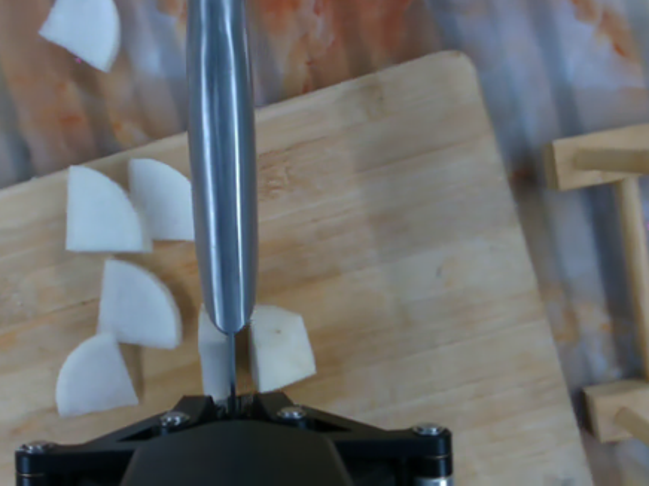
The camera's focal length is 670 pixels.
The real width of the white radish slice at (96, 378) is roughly three centimetres.
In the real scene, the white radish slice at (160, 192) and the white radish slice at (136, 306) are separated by five centimetres, point to point.
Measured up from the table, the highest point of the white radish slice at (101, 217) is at three centimetres.
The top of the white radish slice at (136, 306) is three centimetres above the table.
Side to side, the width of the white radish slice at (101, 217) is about three centimetres.
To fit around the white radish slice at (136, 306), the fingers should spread three centimetres.
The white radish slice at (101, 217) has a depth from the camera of twenty-eight centimetres.
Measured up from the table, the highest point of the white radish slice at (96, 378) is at two centimetres.
